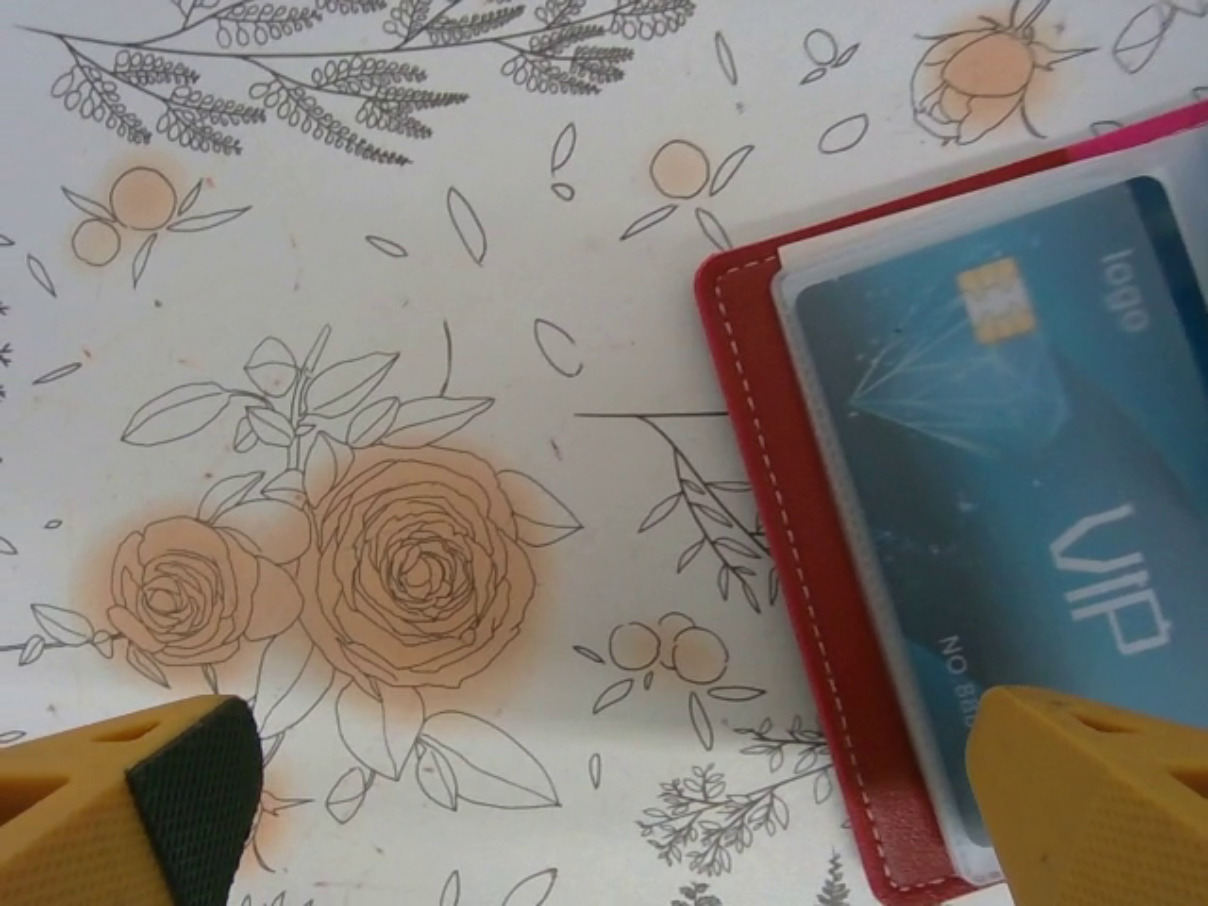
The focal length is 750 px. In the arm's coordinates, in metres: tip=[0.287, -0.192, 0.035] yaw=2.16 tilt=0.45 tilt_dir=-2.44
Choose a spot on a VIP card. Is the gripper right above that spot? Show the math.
VIP card: at (1020, 472)
Where the gripper would land: (620, 668)
Error right in the image: about 0.060 m
Error up in the image: about 0.031 m
Image right, in the arm's axes = (cos(yaw), sin(yaw)) = (cos(2.16), sin(2.16)) = (-0.556, 0.831)
Image up, in the arm's axes = (-sin(yaw), cos(yaw)) = (-0.831, -0.556)
Move = error right * image right + error up * image up = 0.060 * (-0.556, 0.831) + 0.031 * (-0.831, -0.556) = (-0.059, 0.033) m
Goal = tip + move = (0.287, -0.192) + (-0.059, 0.033) = (0.228, -0.159) m
Distance to move = sqrt((-0.059)^2 + 0.033^2) = 0.068 m
Lined up (within 0.02 m)? 0.068 >= 0.02, so no
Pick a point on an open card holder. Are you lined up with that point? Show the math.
Open card holder: at (784, 510)
Where the gripper would land: (620, 668)
Error right in the image: about 0.026 m
Error up in the image: about 0.026 m
Image right, in the arm's axes = (cos(yaw), sin(yaw)) = (cos(2.16), sin(2.16)) = (-0.556, 0.831)
Image up, in the arm's axes = (-sin(yaw), cos(yaw)) = (-0.831, -0.556)
Move = error right * image right + error up * image up = 0.026 * (-0.556, 0.831) + 0.026 * (-0.831, -0.556) = (-0.036, 0.007) m
Goal = tip + move = (0.287, -0.192) + (-0.036, 0.007) = (0.251, -0.185) m
Distance to move = sqrt((-0.036)^2 + 0.007^2) = 0.037 m
Lined up (within 0.02 m)? 0.037 >= 0.02, so no
